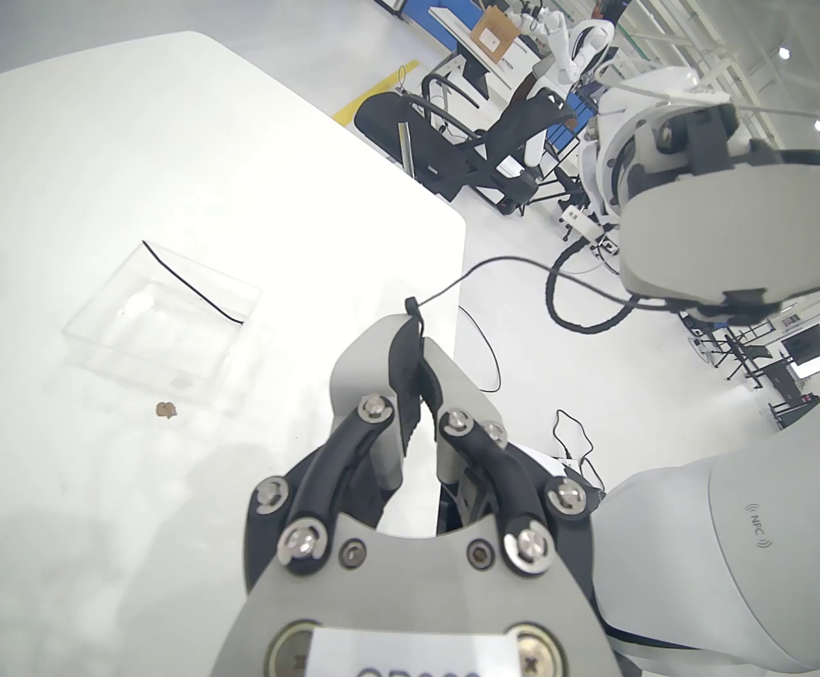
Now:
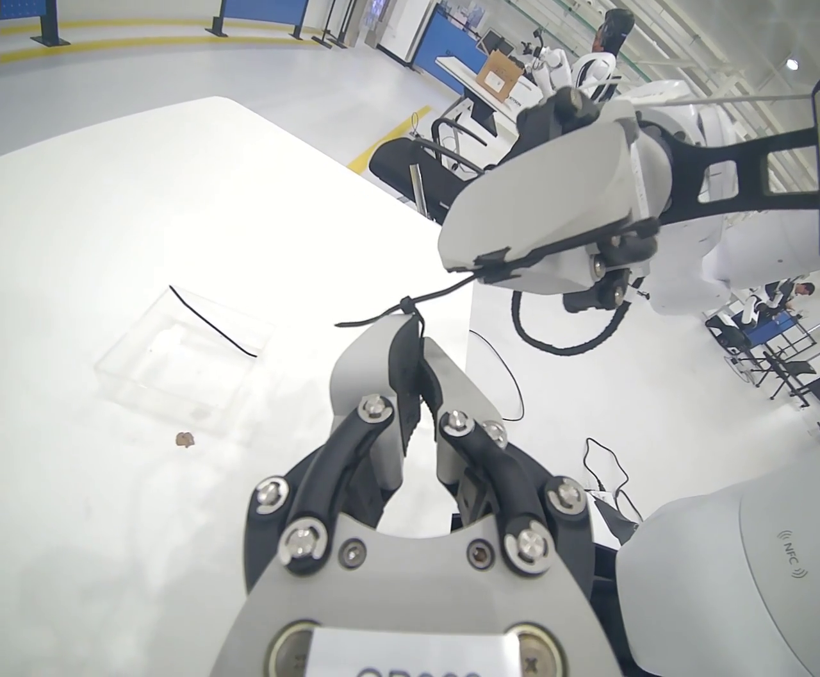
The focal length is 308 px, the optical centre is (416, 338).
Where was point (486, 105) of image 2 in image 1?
[480, 64]
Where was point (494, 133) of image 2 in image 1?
[486, 96]
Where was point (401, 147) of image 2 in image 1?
[390, 102]
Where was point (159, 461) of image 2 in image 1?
[140, 433]
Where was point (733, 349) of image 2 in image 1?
[697, 331]
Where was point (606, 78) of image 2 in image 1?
[603, 48]
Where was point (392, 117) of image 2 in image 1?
[379, 69]
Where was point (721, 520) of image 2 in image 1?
[692, 491]
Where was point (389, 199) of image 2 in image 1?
[379, 161]
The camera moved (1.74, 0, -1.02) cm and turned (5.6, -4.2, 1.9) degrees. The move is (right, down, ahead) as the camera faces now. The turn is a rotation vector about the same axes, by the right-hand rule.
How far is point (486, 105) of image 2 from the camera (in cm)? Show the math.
Match in image 1: (480, 64)
Lens distortion: too large to triangulate
Estimated depth ~ 190.9 cm
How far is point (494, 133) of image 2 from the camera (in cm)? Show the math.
Match in image 1: (486, 96)
Lens distortion: too large to triangulate
Estimated depth ~ 205.9 cm
